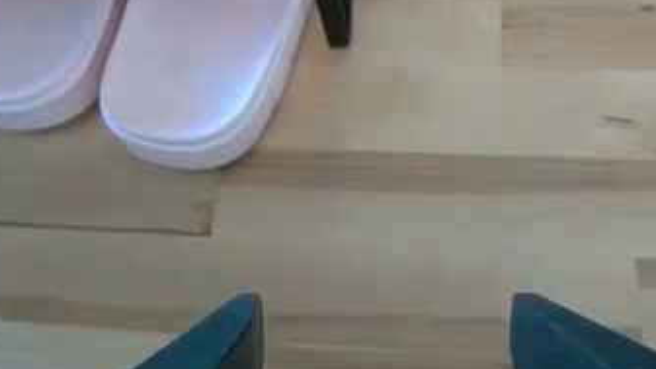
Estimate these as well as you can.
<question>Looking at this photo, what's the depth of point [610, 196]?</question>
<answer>I'd estimate 0.273 m.</answer>
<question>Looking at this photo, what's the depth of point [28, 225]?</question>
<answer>I'd estimate 0.304 m.</answer>
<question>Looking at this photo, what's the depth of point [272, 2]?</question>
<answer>I'd estimate 0.296 m.</answer>
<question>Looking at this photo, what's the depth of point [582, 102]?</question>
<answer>I'd estimate 0.289 m.</answer>
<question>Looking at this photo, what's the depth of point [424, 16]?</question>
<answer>I'd estimate 0.315 m.</answer>
